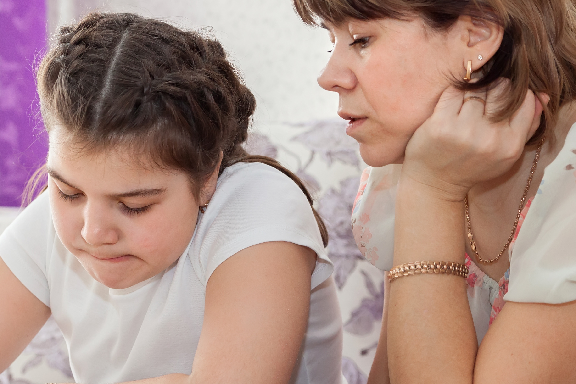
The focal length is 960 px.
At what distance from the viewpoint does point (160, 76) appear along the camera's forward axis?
102 centimetres

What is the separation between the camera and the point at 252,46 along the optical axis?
8.01ft

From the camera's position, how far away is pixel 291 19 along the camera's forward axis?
7.69 ft

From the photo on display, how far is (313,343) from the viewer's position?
1.12m

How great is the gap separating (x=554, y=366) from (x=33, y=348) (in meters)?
1.08

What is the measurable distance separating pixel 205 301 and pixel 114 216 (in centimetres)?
14

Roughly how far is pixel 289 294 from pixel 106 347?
275mm

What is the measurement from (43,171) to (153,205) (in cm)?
21

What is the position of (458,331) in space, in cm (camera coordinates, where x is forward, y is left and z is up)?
(92, -16, -14)

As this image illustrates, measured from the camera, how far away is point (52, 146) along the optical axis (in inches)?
40.4

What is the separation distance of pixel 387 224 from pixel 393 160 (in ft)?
0.44

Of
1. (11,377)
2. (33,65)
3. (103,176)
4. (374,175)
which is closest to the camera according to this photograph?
(103,176)

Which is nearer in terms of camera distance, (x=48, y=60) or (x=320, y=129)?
(x=48, y=60)

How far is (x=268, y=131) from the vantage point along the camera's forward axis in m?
1.80

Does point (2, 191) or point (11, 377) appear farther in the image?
point (2, 191)

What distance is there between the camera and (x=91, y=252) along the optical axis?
1011mm

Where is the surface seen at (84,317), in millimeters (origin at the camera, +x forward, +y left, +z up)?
(1154, 247, -153)

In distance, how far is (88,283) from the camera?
3.81ft

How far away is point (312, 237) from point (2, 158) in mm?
1879

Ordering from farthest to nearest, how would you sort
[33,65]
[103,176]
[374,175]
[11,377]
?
[33,65] → [11,377] → [374,175] → [103,176]

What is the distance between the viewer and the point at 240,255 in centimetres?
101

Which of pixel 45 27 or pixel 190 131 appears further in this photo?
pixel 45 27

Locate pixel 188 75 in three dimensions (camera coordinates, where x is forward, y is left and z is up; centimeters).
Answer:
(104, 11, 13)
